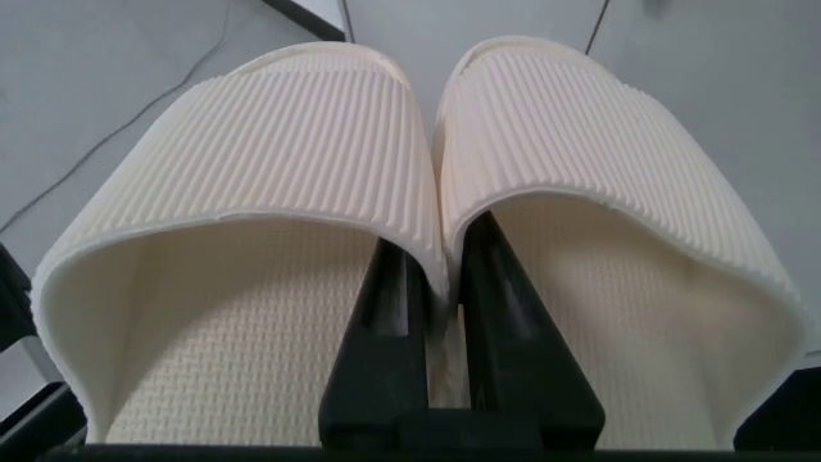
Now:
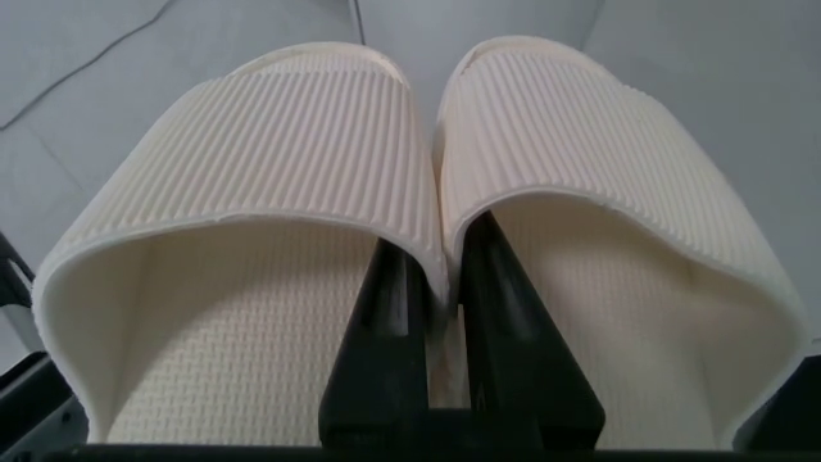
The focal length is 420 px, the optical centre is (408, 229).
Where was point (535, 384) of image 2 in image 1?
on the gripper
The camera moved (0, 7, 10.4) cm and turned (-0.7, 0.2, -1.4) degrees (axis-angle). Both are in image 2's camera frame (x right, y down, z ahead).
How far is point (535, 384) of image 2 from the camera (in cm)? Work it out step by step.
In image 1: it moves with the camera, so can't triangulate
Estimated depth: about 7.0 cm
